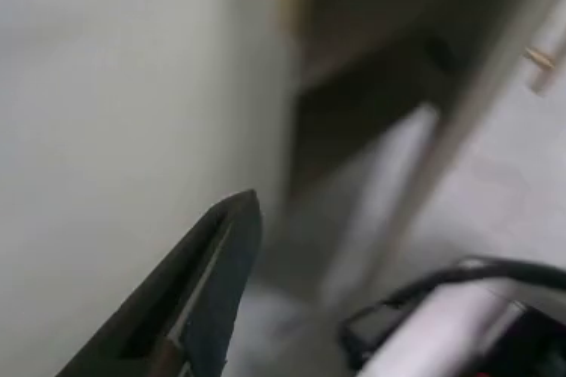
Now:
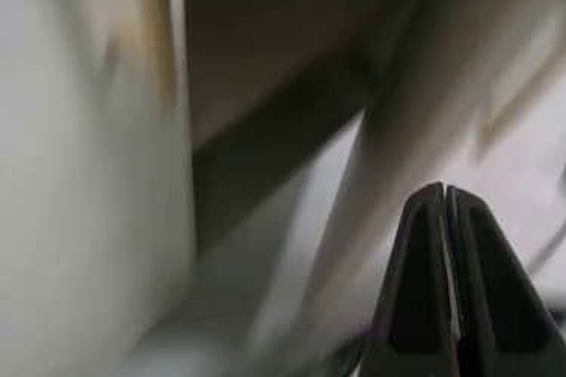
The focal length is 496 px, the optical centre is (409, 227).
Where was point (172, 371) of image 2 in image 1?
[250, 313]
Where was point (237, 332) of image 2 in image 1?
[307, 287]
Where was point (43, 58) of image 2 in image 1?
out of view
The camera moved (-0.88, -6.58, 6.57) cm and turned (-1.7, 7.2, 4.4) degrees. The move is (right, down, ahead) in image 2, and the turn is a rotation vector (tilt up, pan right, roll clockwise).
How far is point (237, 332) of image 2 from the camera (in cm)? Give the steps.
In image 1: (307, 287)
Lens distortion: small
Without the rotation = (307, 287) rotated by (1.7, -7.2, -4.4) degrees = (245, 284)
Disparity in y = 284 - 332 = -48 px
Pixels from centre = 284 - 227 = 57 px
Depth = (focal length * move down - pixels from centre * move ahead) / disparity = (496 * (-6.58) - 57 * 6.57) / (-48) = (-3263.68 - 374.49) / (-48) = -3638.17 / (-48) = 75.8 cm
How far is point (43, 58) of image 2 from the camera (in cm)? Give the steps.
In image 1: out of view, so can't triangulate
Estimated depth: about 20.4 cm
